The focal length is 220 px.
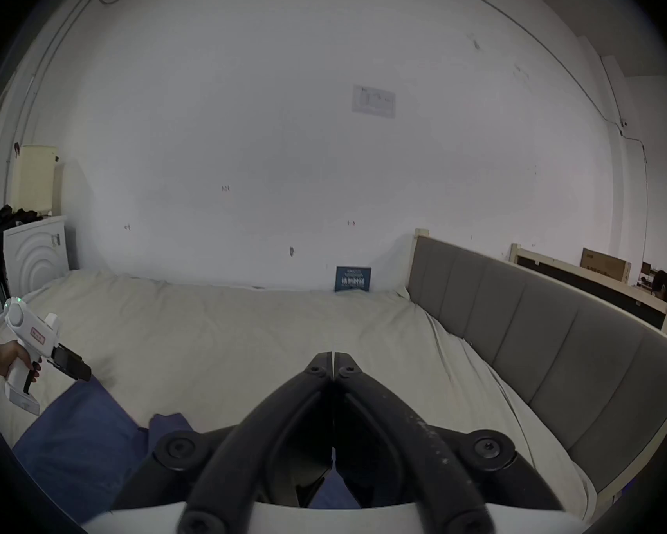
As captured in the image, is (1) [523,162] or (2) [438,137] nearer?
(2) [438,137]

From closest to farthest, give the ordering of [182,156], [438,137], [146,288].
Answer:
[146,288] < [182,156] < [438,137]

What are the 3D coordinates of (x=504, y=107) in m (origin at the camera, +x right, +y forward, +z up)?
(1.154, 0.930, 1.067)

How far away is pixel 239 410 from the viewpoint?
358mm

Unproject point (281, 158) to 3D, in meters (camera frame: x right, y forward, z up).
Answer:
(-0.242, 0.921, 0.496)

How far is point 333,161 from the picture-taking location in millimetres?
955

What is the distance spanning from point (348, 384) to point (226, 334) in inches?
25.22

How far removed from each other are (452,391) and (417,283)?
1.906ft

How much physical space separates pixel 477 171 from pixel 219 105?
144.2 centimetres

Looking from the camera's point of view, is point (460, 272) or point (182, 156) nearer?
point (460, 272)

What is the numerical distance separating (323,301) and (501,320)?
2.195ft

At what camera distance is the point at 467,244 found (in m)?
1.147

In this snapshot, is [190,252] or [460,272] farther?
[190,252]

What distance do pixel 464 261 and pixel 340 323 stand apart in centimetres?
46.4

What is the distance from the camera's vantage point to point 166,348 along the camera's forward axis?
0.477 metres

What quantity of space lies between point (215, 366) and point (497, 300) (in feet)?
2.423

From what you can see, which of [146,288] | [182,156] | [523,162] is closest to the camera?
[146,288]

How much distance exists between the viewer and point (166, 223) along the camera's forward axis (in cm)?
91.8

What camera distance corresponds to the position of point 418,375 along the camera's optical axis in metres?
0.488

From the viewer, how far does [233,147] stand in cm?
87.6

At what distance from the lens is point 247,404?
14.86 inches

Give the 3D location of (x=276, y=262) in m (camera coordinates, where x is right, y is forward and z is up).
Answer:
(-0.272, 1.045, 0.022)

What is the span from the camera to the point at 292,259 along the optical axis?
105.1 centimetres
